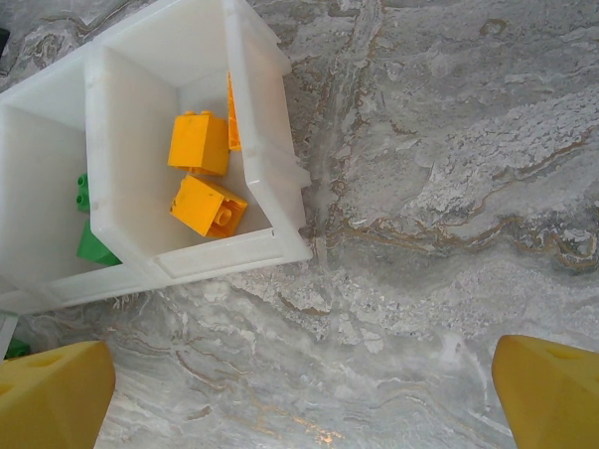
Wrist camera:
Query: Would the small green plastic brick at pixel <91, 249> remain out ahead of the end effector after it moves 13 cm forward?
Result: Yep.
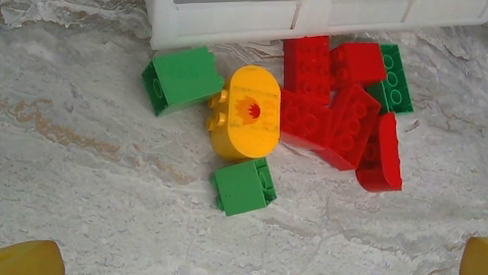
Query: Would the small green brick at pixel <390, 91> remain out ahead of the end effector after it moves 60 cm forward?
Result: Nope.
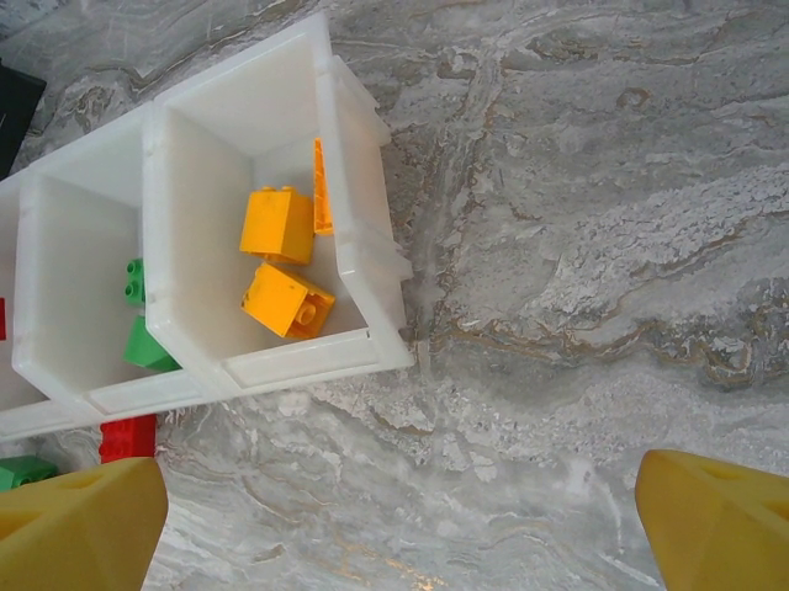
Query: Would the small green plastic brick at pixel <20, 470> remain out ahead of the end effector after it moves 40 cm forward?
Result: Nope.
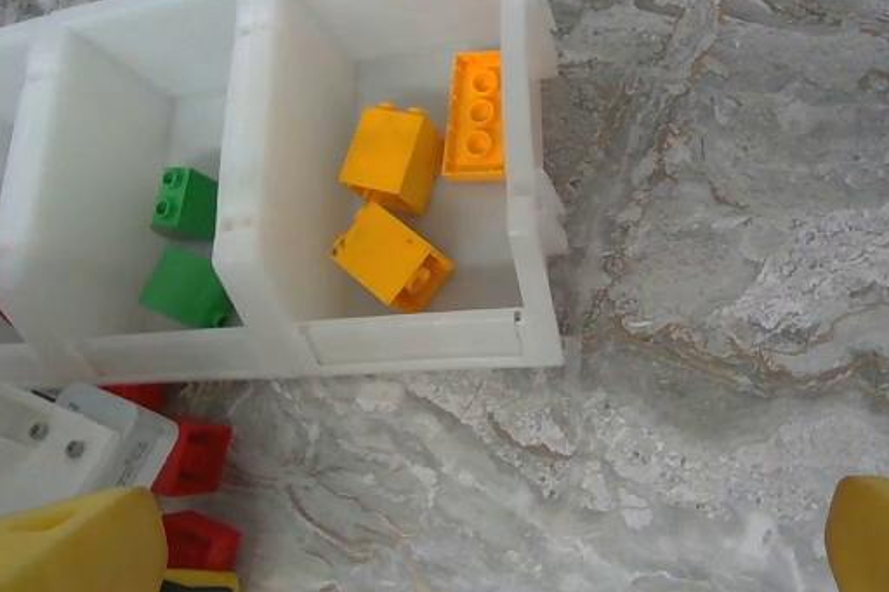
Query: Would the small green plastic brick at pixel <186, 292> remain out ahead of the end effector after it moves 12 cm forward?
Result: Yep.
